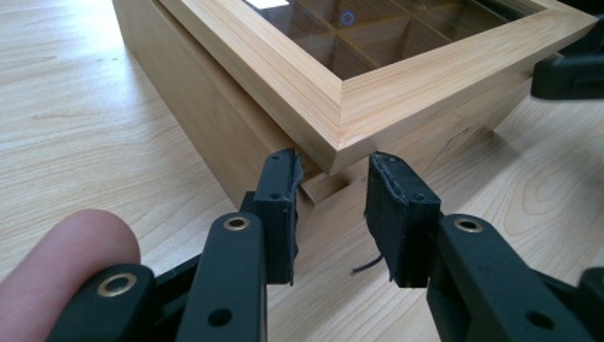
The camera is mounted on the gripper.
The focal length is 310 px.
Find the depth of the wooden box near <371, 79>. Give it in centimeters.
10.9 centimeters
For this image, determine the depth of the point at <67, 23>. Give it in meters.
0.249 meters
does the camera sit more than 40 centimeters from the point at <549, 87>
no
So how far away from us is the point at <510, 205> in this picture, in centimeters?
22.6 centimeters
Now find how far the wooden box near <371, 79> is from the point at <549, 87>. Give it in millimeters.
144 millimeters
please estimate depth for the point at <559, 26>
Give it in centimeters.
18.7 centimeters
